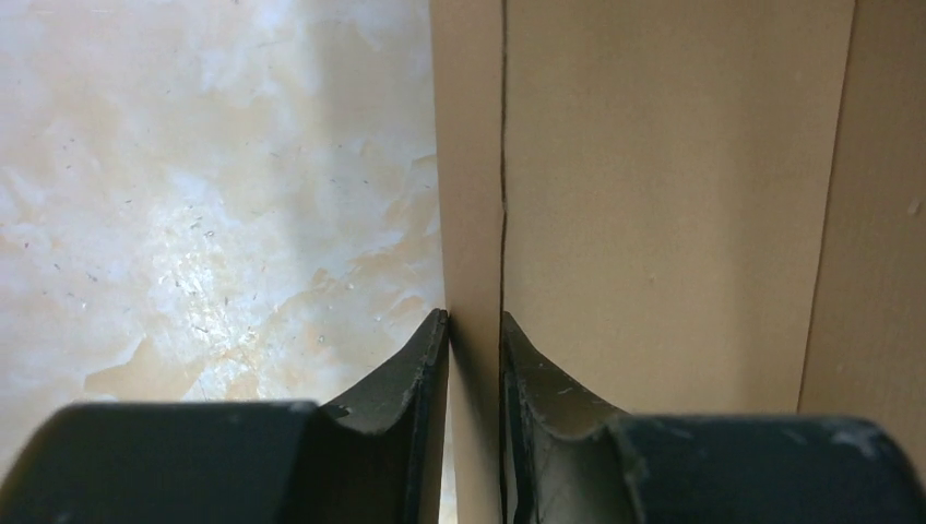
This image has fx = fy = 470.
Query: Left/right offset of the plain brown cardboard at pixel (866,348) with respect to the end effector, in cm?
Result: Roughly 18.0 cm to the right.
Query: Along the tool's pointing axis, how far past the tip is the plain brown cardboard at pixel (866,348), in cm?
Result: About 2.6 cm, forward only.
